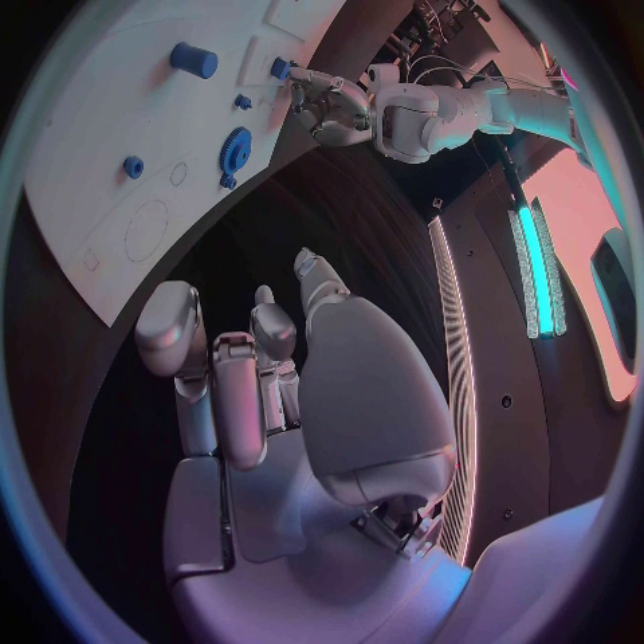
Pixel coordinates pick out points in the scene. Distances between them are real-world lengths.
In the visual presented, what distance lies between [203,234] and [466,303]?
2194 millimetres

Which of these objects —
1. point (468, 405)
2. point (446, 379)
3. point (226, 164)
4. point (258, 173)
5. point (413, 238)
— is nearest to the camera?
point (226, 164)

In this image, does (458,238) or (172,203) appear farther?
(458,238)

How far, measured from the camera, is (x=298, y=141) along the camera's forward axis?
454mm

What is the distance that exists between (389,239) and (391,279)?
0.36 m

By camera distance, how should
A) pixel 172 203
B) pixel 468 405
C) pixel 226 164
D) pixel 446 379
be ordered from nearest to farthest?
pixel 172 203 → pixel 226 164 → pixel 468 405 → pixel 446 379

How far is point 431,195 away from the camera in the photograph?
83.34 inches

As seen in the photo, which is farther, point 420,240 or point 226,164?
point 420,240

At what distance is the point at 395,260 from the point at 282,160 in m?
1.15

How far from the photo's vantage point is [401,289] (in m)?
1.29

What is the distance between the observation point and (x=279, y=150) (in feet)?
1.28

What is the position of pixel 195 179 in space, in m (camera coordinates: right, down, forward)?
(-0.158, -0.148, 0.174)

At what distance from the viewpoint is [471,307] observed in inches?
57.47

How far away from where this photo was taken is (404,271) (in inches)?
54.95

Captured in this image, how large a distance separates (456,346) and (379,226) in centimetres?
122.5

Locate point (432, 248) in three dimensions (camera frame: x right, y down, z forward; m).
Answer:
(1.697, -0.854, 2.244)

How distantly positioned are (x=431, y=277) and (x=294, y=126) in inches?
79.91

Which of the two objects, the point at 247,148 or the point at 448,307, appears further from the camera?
the point at 448,307

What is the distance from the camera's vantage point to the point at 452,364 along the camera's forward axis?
1.45m

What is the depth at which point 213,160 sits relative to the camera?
7.26 inches

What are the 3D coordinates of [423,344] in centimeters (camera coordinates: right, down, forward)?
(84.7, 14.4, 128.7)

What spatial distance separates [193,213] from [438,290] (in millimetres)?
2333

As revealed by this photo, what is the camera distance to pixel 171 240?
0.20 m
